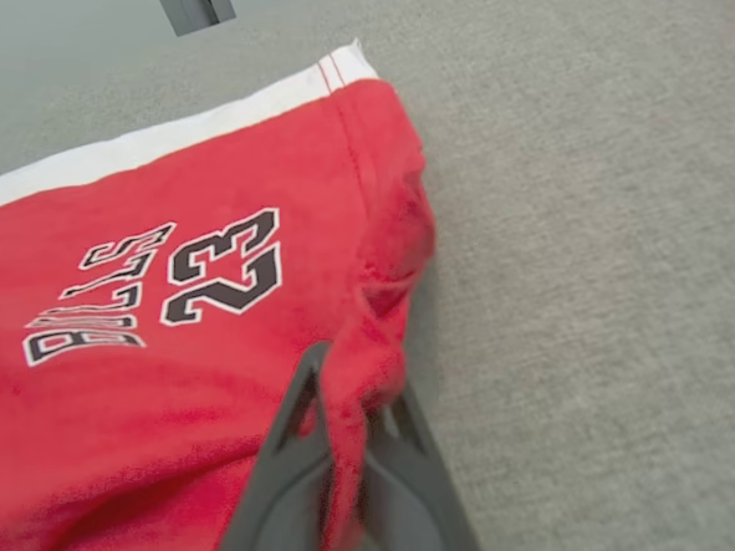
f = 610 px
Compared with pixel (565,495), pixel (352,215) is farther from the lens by 2 in.
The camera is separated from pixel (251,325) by 5 in.
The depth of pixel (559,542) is 4 in.
